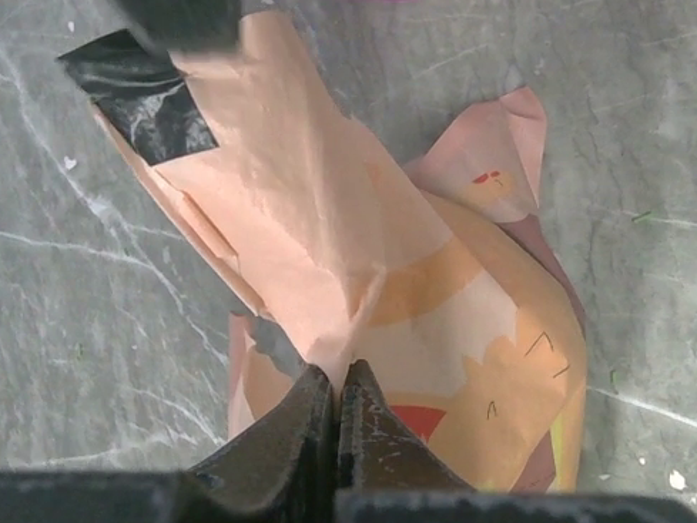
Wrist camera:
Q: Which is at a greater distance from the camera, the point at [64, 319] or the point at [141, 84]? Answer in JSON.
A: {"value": "point at [64, 319]"}
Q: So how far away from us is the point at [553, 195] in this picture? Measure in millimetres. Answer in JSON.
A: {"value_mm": 258}
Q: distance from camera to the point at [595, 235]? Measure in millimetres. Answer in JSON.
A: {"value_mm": 253}
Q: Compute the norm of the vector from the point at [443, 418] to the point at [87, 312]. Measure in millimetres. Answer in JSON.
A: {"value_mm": 282}
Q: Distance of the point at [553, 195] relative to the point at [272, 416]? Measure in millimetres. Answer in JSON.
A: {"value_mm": 193}
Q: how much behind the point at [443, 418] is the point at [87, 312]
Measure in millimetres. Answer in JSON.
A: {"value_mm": 211}
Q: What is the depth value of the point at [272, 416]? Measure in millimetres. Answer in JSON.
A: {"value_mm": 102}
